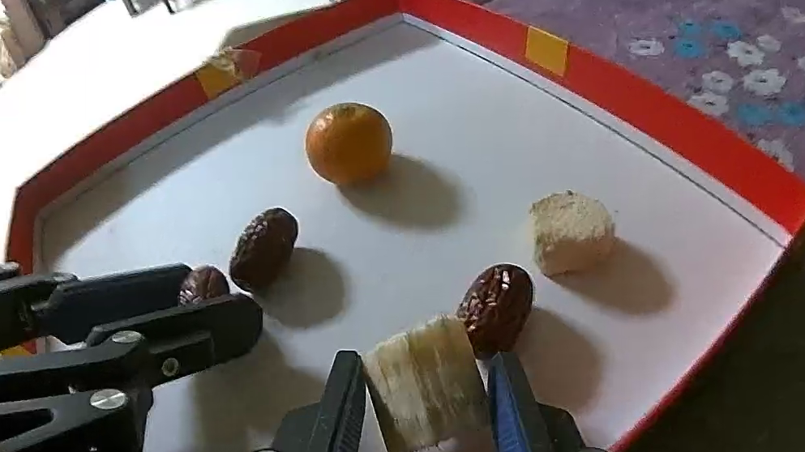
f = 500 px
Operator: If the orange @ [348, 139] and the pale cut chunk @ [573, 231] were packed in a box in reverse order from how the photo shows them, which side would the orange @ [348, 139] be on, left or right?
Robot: right
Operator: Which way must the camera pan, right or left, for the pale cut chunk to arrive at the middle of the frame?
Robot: right
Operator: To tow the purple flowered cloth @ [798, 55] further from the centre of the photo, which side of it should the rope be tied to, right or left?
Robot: right
